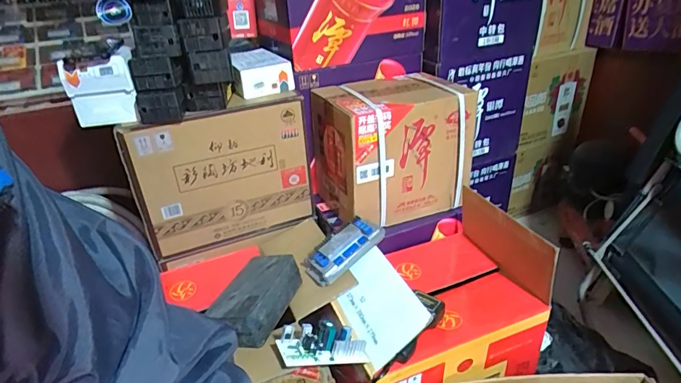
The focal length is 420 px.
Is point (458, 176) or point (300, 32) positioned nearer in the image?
point (300, 32)

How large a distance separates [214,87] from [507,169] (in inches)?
35.56

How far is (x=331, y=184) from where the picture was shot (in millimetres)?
1010

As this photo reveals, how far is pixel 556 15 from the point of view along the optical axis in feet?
4.16

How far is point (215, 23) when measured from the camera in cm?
76.6

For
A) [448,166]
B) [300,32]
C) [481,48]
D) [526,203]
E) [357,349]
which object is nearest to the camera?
[357,349]

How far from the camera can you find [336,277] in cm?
84.5

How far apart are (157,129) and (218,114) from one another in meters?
0.12

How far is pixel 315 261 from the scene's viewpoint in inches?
34.00

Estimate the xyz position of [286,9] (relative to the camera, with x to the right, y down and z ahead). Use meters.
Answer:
(-0.112, -0.380, 0.882)

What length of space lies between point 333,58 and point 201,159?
1.259 feet

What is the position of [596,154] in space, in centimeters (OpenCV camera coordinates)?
(72.5, -10.5, 119.5)

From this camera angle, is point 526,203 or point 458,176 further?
point 526,203

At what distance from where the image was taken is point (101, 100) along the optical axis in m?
0.78

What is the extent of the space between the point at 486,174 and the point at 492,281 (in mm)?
484

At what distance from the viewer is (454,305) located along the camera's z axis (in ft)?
2.81

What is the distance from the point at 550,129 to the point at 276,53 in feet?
3.13

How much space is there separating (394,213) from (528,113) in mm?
680

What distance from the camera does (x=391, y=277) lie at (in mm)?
799

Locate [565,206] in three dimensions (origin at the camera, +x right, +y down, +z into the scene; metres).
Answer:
(0.763, 0.052, 1.430)

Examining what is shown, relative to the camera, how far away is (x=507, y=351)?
0.81m

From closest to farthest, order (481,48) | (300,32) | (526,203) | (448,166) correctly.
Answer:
1. (300,32)
2. (448,166)
3. (481,48)
4. (526,203)

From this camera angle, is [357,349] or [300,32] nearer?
[357,349]
